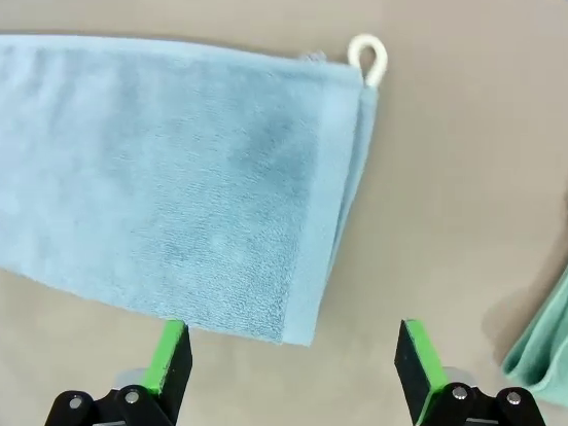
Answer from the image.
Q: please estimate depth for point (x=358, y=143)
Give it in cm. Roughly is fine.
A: 21 centimetres
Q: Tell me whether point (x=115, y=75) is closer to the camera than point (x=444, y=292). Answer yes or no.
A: Yes
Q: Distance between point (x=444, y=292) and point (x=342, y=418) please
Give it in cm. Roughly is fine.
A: 13 centimetres
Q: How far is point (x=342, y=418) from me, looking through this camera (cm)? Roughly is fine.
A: 27 centimetres
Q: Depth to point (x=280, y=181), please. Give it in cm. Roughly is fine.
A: 21 centimetres
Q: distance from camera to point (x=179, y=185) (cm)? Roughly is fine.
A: 21 centimetres
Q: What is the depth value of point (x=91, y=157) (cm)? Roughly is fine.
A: 21 centimetres
